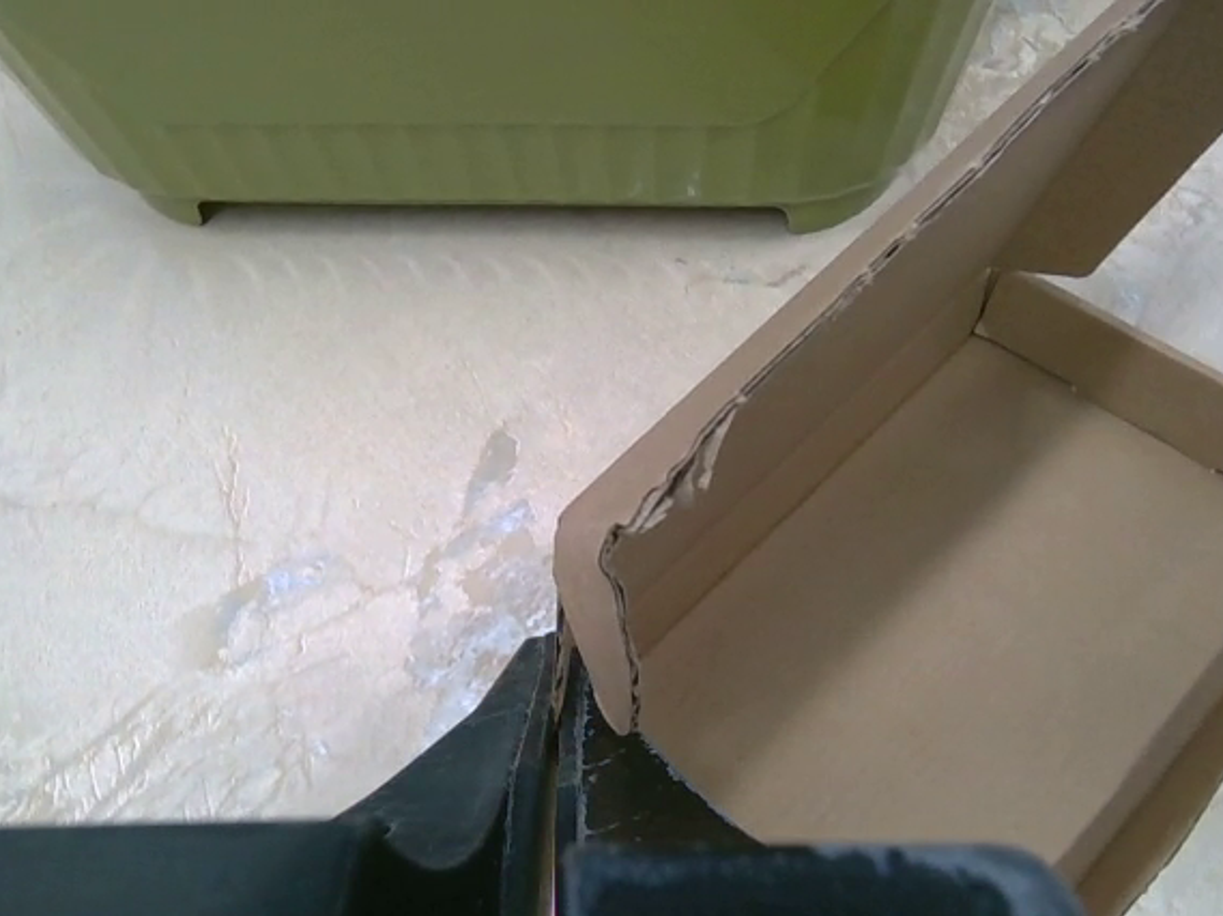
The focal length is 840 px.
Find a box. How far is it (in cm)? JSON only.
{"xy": [792, 106], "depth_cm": 25.6}
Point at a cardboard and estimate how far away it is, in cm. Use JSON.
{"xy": [933, 579], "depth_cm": 26.2}
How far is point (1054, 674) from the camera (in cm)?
24.8
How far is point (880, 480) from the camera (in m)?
0.276
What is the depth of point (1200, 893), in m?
0.226
